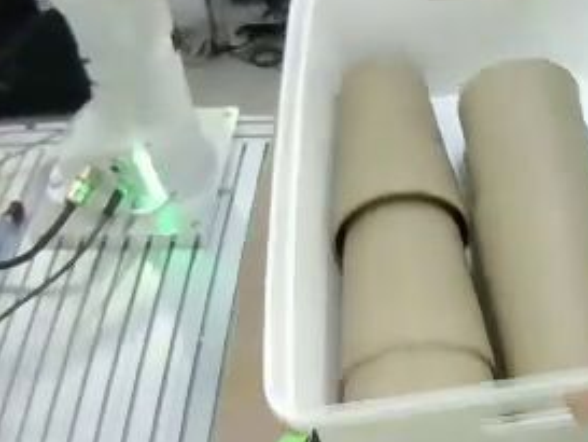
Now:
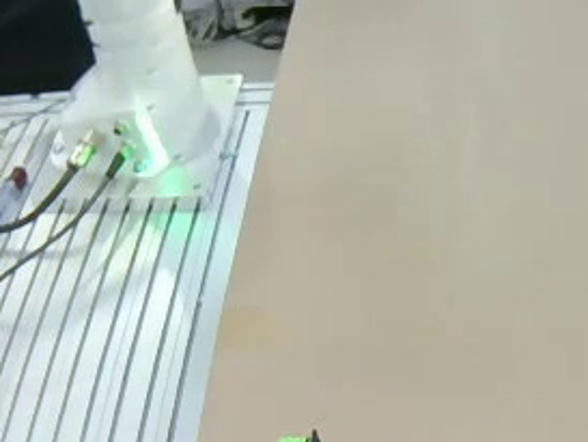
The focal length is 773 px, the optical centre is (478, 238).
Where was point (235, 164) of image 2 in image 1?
[233, 200]
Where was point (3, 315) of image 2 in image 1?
[4, 354]
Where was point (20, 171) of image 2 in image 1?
[17, 205]
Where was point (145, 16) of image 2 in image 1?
[143, 55]
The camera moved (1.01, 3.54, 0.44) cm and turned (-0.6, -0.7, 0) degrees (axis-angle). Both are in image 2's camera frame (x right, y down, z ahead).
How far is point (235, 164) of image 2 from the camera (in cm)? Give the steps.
Match in image 1: (233, 200)
Lens distortion: too large to triangulate
Estimated depth ≈ 91.9 cm
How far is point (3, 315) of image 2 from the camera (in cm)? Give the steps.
Match in image 1: (4, 354)
Lens distortion: too large to triangulate
Estimated depth ≈ 74.5 cm
